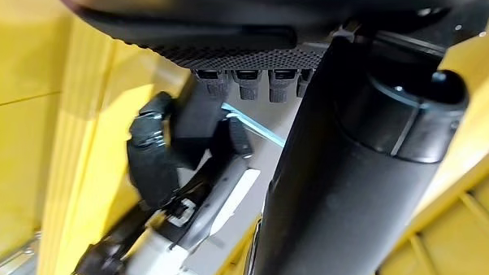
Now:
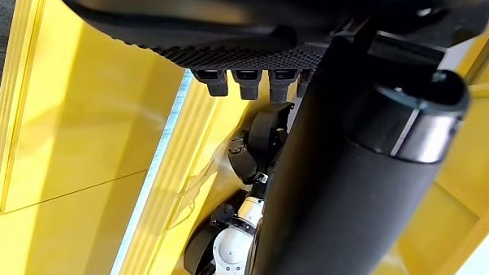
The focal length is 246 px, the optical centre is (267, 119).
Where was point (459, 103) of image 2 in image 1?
on the gripper
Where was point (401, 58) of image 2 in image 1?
on the gripper
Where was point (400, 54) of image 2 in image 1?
on the gripper
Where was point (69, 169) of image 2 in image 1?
out of view
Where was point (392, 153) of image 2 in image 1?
on the gripper
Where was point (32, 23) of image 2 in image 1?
out of view
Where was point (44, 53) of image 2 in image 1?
out of view
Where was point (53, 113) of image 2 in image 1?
out of view
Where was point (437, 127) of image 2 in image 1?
on the gripper
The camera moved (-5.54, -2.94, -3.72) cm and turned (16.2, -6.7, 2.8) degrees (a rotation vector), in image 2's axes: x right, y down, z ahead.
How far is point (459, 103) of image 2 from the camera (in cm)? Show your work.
Same point in image 1: it moves with the camera, so can't triangulate
Depth by eye ≈ 5.0 cm
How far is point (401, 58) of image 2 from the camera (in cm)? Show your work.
Same point in image 1: it moves with the camera, so can't triangulate
Depth by eye ≈ 5.3 cm
